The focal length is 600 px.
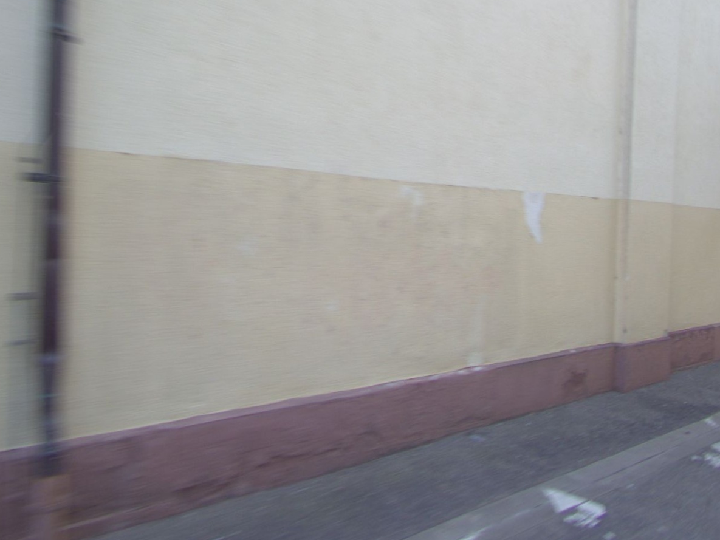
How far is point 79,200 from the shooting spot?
266cm

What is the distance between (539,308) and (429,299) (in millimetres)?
1300

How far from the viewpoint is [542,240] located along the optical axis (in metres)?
5.12

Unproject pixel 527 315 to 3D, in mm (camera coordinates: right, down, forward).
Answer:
(1313, 340, 5026)

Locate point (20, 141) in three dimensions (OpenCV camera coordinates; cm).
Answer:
(-149, -54, 248)

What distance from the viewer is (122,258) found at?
2.82 meters

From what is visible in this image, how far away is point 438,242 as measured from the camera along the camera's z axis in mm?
4309

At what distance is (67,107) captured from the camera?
2600 millimetres

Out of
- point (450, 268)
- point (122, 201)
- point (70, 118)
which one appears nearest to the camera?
point (70, 118)

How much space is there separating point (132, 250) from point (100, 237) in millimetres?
170

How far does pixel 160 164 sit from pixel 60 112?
583mm

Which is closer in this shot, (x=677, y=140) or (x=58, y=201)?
(x=58, y=201)

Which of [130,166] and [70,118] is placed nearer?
[70,118]

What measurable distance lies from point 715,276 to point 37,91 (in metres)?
7.38

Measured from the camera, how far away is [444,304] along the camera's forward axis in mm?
4364

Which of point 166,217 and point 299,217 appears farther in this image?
point 299,217

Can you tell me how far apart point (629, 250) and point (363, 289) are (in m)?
3.23

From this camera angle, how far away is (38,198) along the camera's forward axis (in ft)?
8.19

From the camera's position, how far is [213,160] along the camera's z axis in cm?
310

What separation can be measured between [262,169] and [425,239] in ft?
4.47

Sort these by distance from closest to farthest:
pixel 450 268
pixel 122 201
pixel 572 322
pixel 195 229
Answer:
pixel 122 201
pixel 195 229
pixel 450 268
pixel 572 322

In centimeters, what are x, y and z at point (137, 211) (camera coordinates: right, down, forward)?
(-110, -28, 286)

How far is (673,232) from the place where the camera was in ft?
21.0
